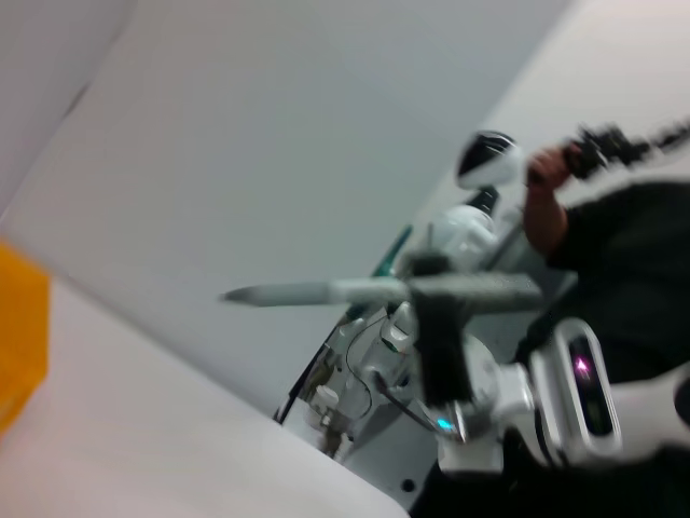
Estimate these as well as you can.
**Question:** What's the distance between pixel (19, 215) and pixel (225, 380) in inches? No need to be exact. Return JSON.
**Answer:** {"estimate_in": 12}

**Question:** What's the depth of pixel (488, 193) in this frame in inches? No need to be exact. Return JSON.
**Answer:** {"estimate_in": 88}

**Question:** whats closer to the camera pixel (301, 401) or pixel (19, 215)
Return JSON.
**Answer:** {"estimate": "pixel (19, 215)"}

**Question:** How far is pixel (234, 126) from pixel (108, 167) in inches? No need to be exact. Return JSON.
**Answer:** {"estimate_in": 6}

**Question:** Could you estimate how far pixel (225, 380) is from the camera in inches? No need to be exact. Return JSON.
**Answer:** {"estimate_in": 32}

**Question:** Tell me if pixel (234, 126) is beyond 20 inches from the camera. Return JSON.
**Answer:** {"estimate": true}

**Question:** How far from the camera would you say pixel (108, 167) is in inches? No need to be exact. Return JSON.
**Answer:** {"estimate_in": 30}

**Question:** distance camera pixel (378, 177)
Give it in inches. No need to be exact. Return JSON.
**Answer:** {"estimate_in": 31}

